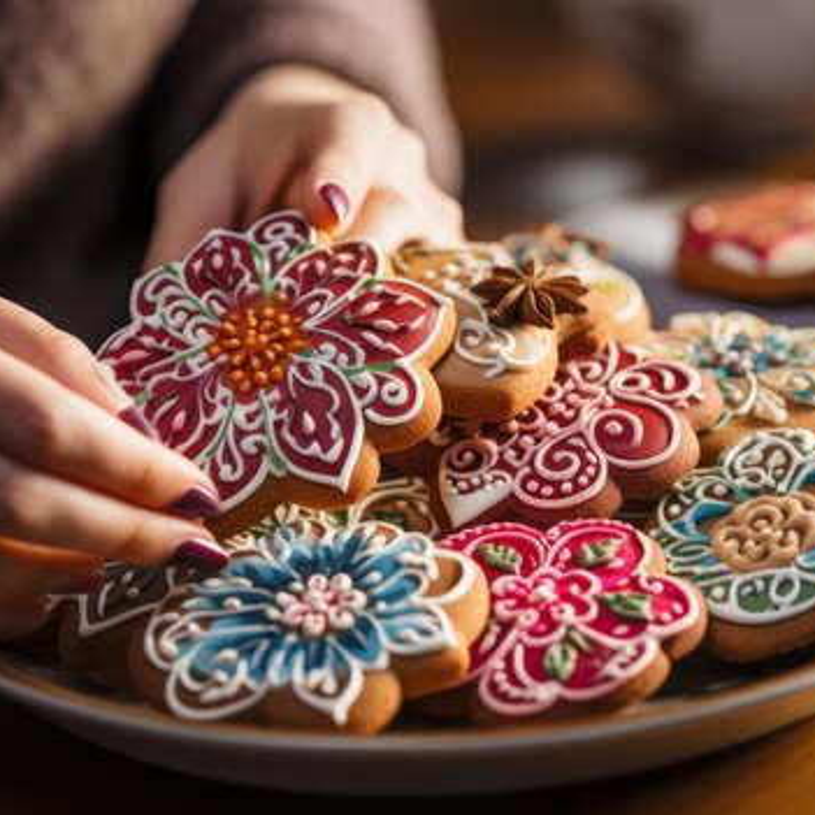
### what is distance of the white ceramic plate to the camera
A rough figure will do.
21 in

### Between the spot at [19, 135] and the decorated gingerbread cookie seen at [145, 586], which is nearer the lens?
the decorated gingerbread cookie seen at [145, 586]

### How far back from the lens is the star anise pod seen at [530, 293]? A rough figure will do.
26 in

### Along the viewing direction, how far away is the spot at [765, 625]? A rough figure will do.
23 in

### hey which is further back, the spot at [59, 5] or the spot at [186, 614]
the spot at [59, 5]

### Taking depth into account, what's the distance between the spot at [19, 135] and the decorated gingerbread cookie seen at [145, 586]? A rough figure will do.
13 in

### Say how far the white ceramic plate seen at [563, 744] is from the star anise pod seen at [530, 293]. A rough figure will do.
6 in

